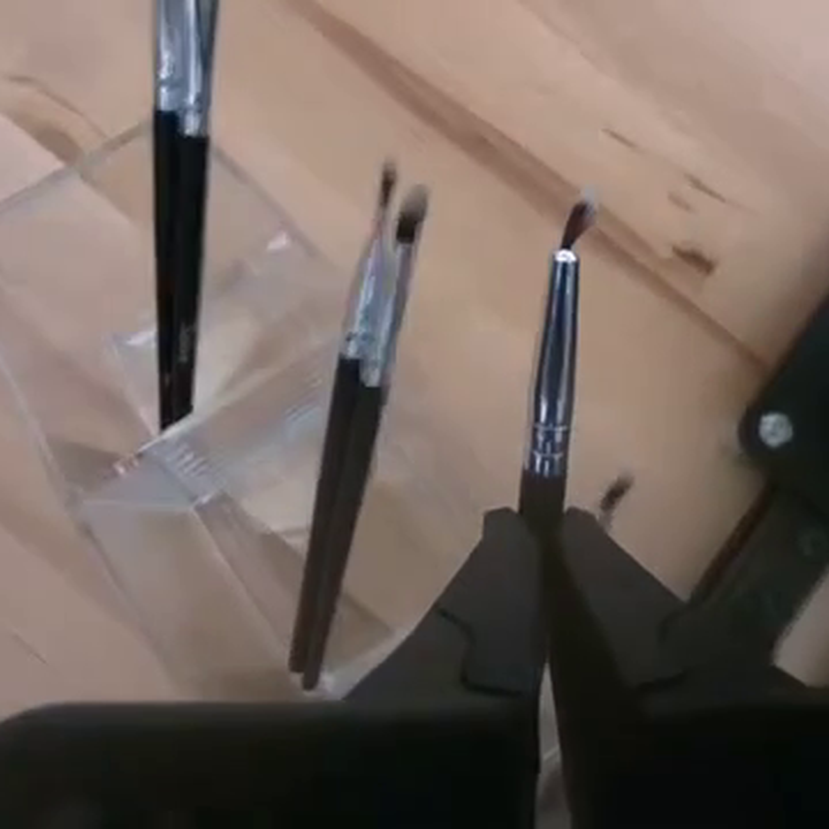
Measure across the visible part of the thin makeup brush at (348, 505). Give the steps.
Actual span ≈ 15.4 cm
Opposite edges: (309, 690), (416, 187)
Apparent span = sqrt((416 - 309)^2 + (690 - 187)^2) = 514 px
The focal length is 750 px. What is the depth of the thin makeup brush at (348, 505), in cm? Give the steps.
Distance from the camera = focal length * actual span / apparent span = 750 * 15.4 / 514 = 22.5 cm
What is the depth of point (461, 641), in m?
0.067
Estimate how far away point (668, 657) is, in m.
0.065
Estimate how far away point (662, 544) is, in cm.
23.3
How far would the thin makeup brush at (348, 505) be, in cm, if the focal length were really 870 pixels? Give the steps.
Distance from the camera = focal length * actual span / apparent span = 870 * 15.4 / 514 = 26.1 cm
